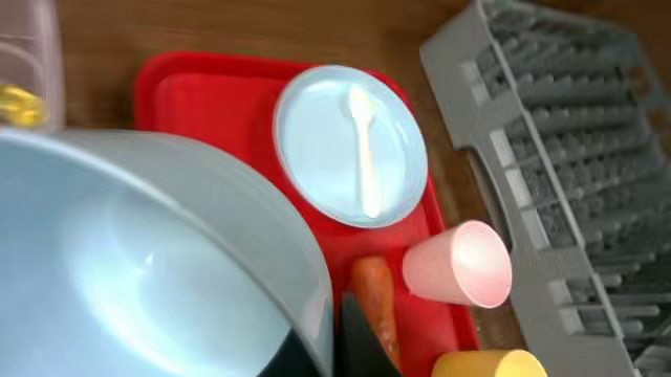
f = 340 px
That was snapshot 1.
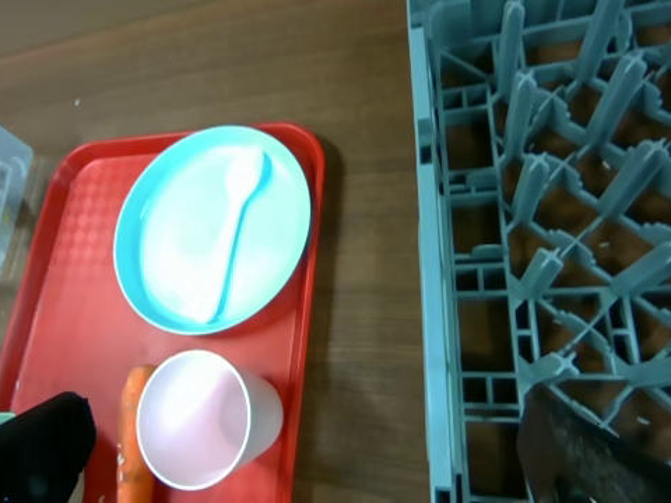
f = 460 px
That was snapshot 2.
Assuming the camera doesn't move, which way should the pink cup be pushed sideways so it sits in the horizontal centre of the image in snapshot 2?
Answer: right
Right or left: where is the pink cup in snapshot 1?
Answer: right
